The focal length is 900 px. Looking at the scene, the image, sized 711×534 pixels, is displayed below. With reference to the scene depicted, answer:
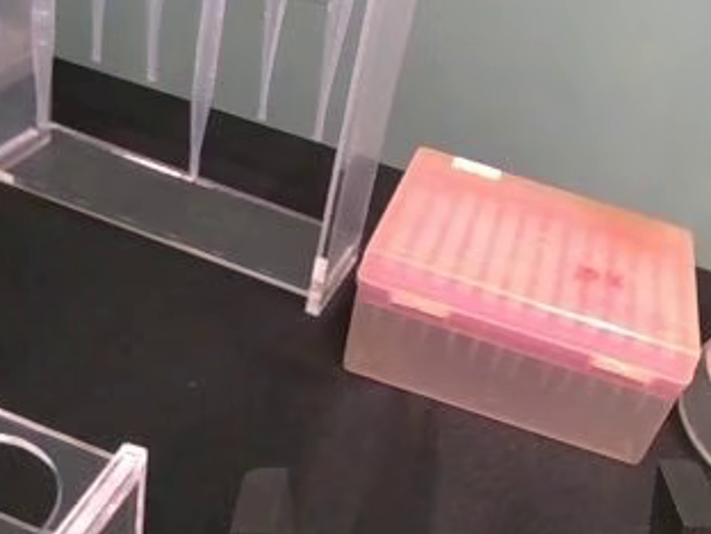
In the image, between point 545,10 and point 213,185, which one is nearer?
point 213,185

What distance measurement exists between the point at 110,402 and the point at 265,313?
0.230 feet

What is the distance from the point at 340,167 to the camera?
33.0 cm

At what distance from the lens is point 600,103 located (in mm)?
735

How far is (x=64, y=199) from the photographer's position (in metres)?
0.380

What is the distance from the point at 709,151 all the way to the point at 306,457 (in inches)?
21.94

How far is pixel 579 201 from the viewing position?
1.163 ft

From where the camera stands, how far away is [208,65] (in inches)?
13.45

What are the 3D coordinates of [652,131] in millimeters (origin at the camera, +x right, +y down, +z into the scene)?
(250, -114, 738)

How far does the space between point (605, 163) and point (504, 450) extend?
0.501 meters

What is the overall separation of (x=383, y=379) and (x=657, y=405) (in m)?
0.098

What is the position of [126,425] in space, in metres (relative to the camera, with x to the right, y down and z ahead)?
(-0.075, 0.052, 0.302)

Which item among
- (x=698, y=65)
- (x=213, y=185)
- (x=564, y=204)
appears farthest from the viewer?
(x=698, y=65)

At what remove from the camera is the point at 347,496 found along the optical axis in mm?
297

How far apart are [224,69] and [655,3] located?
0.374 metres

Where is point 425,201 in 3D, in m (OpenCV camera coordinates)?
(0.026, -0.025, 0.336)

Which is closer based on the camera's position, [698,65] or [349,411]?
[349,411]

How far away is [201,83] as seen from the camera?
34.6 cm

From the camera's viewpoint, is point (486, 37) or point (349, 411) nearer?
point (349, 411)

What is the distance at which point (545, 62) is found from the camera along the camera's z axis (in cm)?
72.1

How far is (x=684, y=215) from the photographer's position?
777 mm

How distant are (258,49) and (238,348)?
0.498 metres

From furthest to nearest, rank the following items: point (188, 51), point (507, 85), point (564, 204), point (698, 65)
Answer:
point (188, 51)
point (507, 85)
point (698, 65)
point (564, 204)
